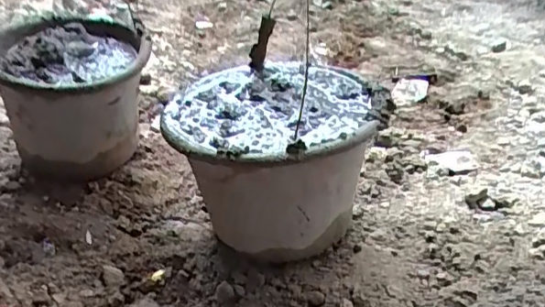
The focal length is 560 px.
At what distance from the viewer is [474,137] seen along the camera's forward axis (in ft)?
3.579

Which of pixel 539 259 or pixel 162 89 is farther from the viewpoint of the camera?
pixel 162 89

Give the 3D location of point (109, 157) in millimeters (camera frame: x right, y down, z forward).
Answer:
(-264, 6, 908)

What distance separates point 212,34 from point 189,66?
33.3 cm

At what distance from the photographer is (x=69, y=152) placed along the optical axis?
0.828m

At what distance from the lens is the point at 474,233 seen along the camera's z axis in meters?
0.822

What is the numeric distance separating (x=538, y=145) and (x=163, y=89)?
739mm

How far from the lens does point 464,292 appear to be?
28.47 inches

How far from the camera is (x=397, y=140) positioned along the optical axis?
1069mm

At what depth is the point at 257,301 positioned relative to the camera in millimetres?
707

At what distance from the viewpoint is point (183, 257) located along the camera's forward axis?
778 millimetres

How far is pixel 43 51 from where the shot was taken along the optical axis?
842 millimetres

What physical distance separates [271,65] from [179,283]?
14.45 inches

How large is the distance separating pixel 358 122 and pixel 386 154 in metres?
0.310

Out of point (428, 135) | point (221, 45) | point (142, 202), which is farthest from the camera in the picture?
point (221, 45)

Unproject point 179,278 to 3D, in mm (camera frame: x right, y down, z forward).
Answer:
(-124, 167, 751)

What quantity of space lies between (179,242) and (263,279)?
144 mm

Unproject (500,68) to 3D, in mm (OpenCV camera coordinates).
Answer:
(591, -221, 1451)

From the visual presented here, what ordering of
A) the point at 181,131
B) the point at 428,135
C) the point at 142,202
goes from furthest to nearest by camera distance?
the point at 428,135 → the point at 142,202 → the point at 181,131

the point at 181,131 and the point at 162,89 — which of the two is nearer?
the point at 181,131

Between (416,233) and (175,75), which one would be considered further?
(175,75)

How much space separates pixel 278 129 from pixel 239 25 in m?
1.032

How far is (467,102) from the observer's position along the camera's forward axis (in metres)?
1.253
